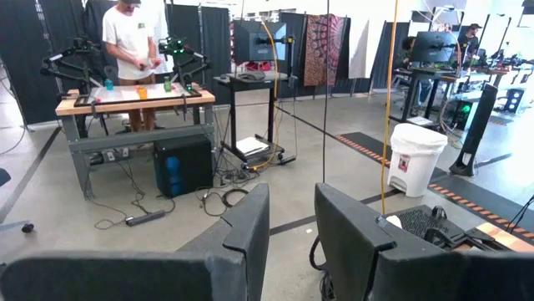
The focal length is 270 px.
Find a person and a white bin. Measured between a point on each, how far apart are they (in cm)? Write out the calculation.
Person: at (129, 38), depth: about 245.6 cm
White bin: at (415, 156), depth: about 239.4 cm
Difference across the image: about 279.8 cm
Depth difference = 245.6 - 239.4 = 6.2 cm
Straight-line distance = sqrt(difference across the image^2 + depth difference^2) = sqrt(279.8^2 + 6.2^2) = 279.9 cm
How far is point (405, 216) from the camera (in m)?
1.368
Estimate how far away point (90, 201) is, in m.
2.358
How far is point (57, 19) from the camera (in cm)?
352.2
